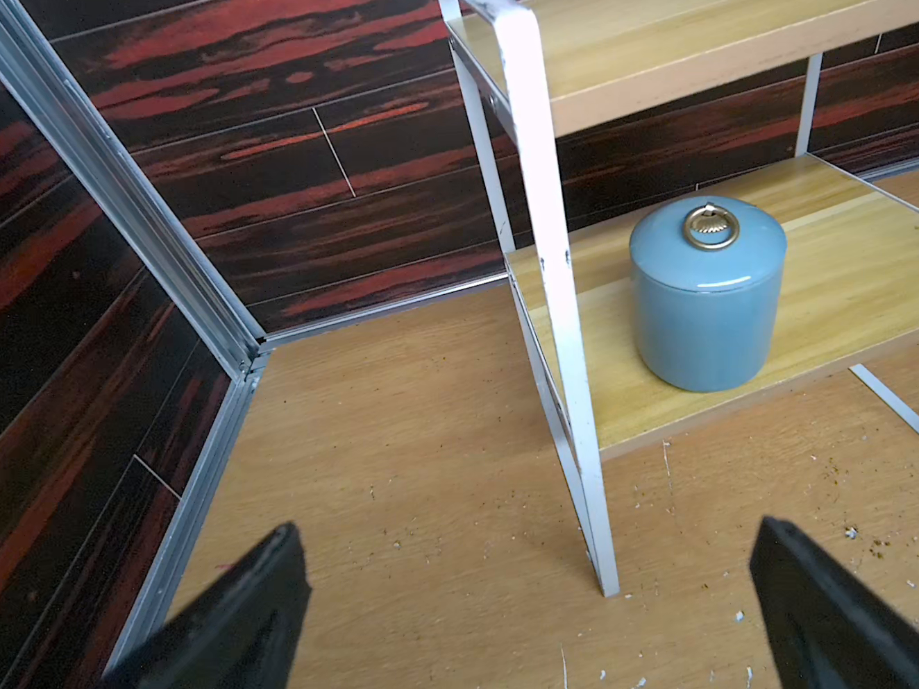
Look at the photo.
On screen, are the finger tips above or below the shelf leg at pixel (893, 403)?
Below.
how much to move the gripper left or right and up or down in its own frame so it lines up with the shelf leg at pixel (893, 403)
Right by 31.6 cm / down by 18.1 cm.
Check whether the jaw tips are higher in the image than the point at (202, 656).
Yes.
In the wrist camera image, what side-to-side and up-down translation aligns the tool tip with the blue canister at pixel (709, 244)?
Right by 8.4 cm / up by 0.6 cm.
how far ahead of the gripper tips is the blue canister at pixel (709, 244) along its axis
13.4 cm.
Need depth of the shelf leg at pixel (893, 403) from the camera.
40.0 cm.
